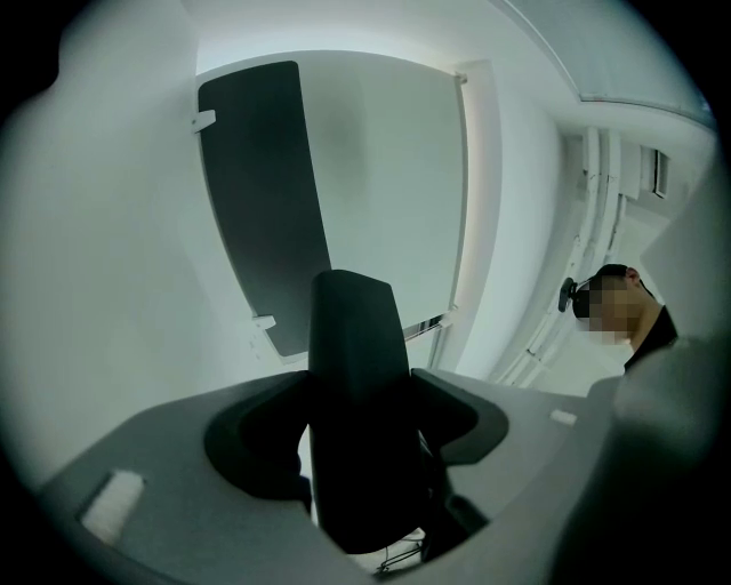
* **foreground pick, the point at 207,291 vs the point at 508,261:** point at 207,291
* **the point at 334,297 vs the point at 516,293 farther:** point at 516,293
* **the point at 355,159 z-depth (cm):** 48.8
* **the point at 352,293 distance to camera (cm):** 12.2
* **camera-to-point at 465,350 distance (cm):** 108.2
